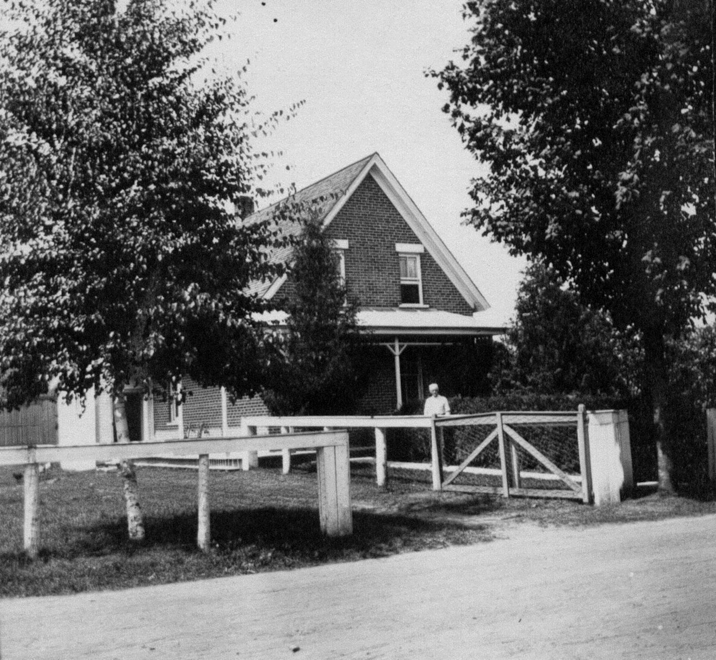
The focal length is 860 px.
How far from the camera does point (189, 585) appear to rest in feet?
24.6

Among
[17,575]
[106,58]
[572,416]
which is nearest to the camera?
[17,575]

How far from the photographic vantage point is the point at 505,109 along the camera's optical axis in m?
12.6

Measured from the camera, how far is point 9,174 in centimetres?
883

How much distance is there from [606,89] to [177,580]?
27.7ft

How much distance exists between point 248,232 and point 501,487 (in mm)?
6053

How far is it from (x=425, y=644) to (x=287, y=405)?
13313 millimetres

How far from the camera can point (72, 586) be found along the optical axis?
7.37 m

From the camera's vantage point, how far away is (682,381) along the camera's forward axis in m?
15.4

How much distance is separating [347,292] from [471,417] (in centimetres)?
591

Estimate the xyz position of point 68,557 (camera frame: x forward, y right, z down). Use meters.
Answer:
(8.54, -2.88, 2.25)

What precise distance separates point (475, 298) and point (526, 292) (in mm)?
6957

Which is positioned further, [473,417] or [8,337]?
[473,417]

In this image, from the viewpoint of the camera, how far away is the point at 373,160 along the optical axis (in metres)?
24.1

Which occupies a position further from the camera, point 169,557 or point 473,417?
point 473,417

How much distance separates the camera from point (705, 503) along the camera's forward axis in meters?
11.7

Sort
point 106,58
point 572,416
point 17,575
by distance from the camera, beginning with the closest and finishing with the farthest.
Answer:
point 17,575, point 106,58, point 572,416

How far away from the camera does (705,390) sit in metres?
14.9

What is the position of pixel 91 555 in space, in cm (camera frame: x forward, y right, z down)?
(873, -271, 229)

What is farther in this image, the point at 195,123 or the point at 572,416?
the point at 572,416

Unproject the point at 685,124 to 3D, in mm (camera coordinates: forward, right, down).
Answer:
(10766, 4102, -2567)

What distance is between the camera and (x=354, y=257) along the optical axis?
23.7 m

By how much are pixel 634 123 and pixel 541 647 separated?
775 cm
